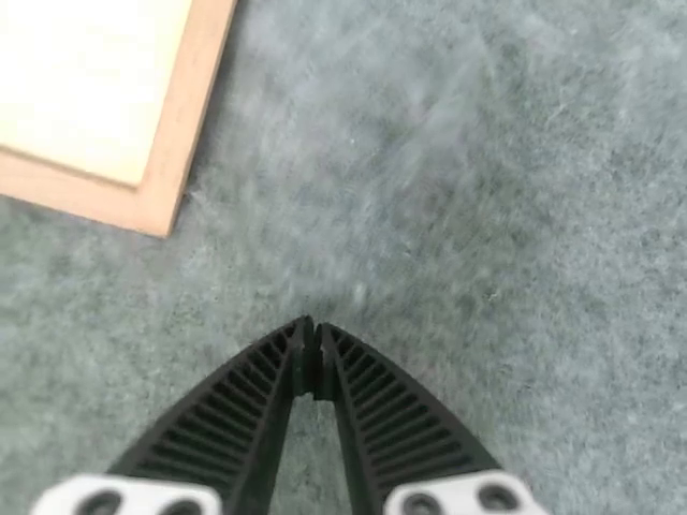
Q: Find the depth of the surface at (570, 67).
A: 170 mm.
Q: distance from camera to the surface at (424, 243)?
A: 148 mm.
Q: distance the surface at (570, 67) and the surface at (139, 155)
A: 145 mm.
Q: Estimate depth: the surface at (221, 178).
A: 137 mm.
Q: what is distance of the surface at (40, 387) to the camera
A: 122 mm.
